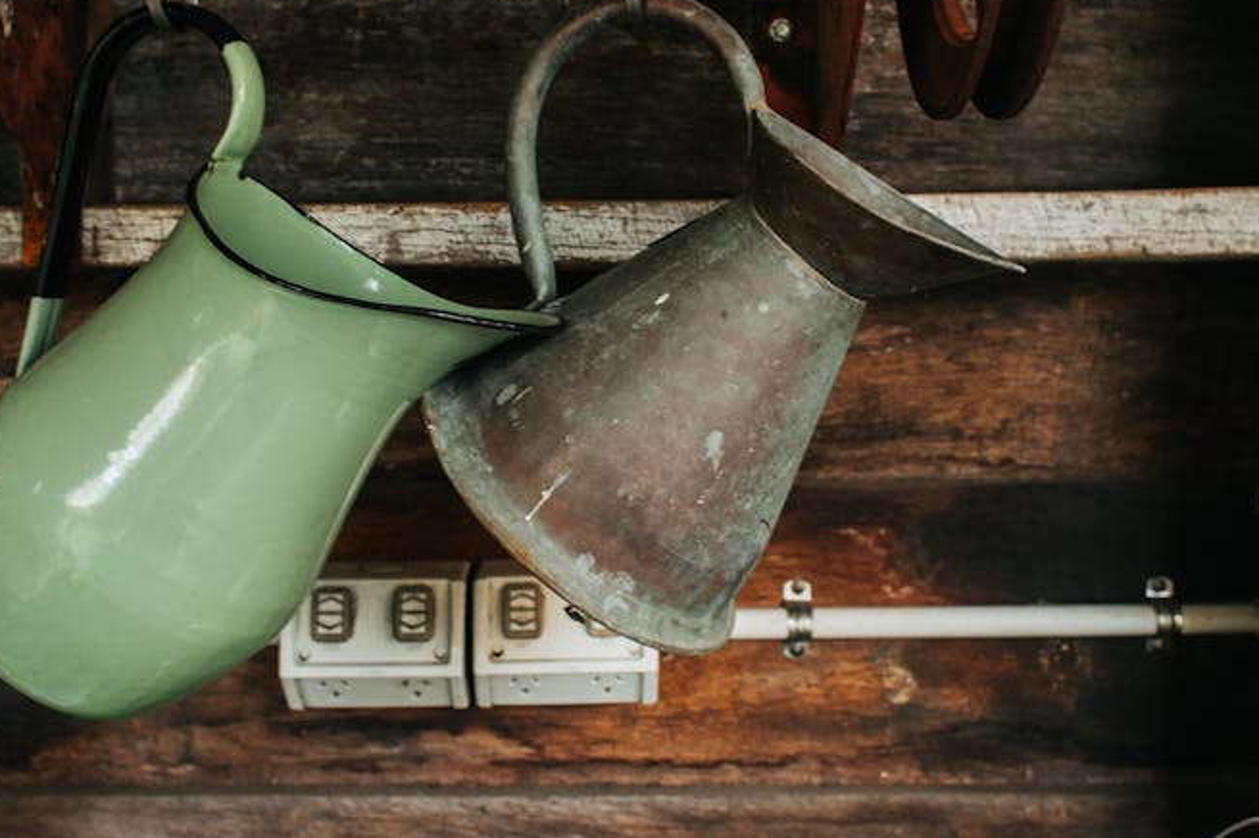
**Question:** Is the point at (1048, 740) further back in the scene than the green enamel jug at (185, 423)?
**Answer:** yep

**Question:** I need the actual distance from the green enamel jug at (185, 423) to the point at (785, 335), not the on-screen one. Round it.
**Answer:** about 30cm

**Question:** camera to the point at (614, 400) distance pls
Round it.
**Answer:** about 114cm

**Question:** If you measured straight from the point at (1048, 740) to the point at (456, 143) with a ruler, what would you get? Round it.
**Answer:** about 56cm

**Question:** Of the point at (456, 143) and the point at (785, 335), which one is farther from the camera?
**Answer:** the point at (456, 143)

